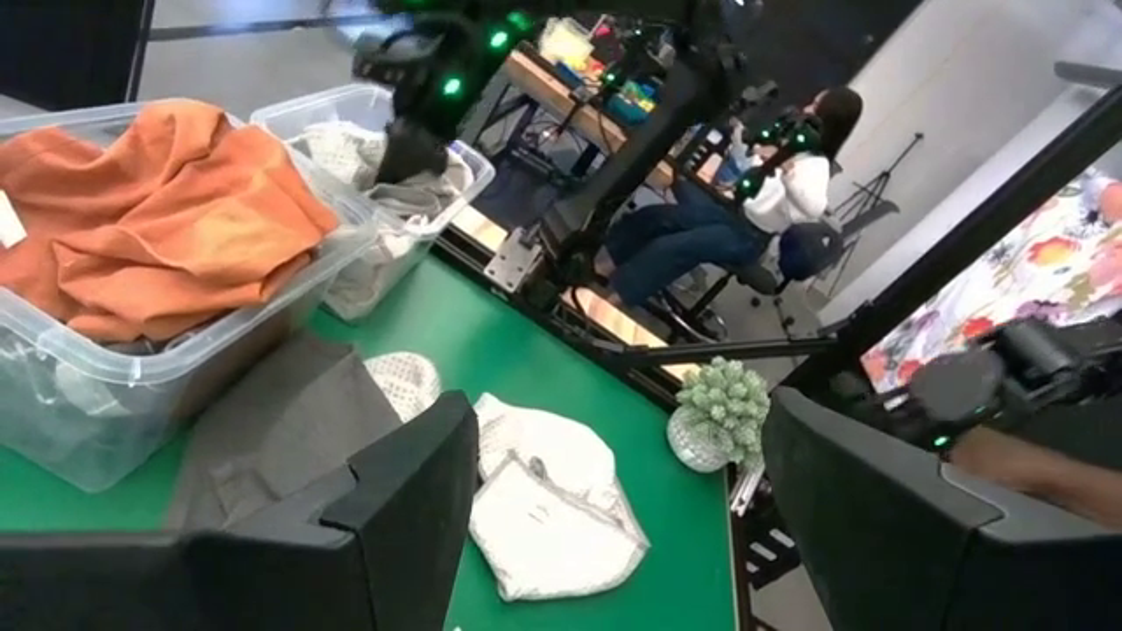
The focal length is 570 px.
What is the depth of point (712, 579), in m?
0.695
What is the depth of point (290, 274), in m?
0.384
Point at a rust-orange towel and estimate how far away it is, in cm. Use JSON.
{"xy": [177, 221], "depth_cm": 36.8}
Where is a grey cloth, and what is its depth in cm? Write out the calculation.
Position in the image: (305, 411)
Edge pixels: (173, 501), (363, 370)
Apparent span = √((363 − 173)² + (501 − 370)²) = 231 px
True span ≈ 18.0 cm
Depth = focal length × true span ÷ apparent span = 570 × 18.0 ÷ 231 = 44.4 cm
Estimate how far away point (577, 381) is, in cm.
79.7
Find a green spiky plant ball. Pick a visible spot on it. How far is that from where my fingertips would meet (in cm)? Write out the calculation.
Where the fingertips would meet: pixel (619, 420), depth ≈ 11.0 cm
Green spiky plant ball: pixel (723, 395), depth ≈ 82.1 cm
Ahead = object depth − fingertip depth = 82.1 − 11.0 = 71.1 cm
Right of the fingertips ≈ 21.6 cm
Down from the fingertips ≈ 8.8 cm
Total distance = √(ahead² + right² + down²) = √(71.1² + 21.6² + 8.8²) = 74.8 cm
